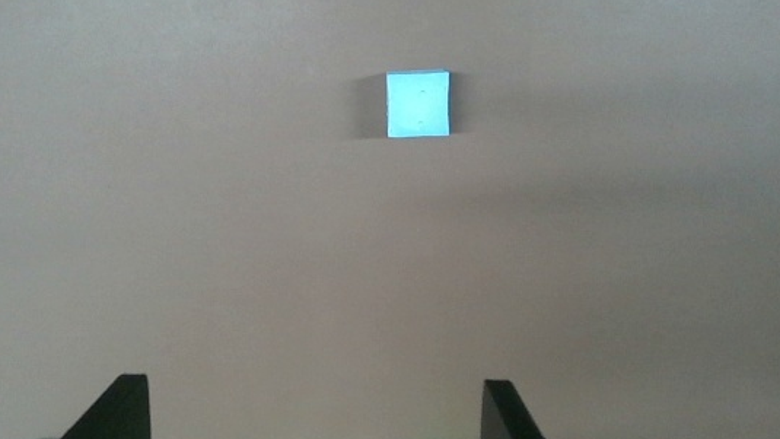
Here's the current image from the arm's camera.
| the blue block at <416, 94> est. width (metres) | 0.059 |
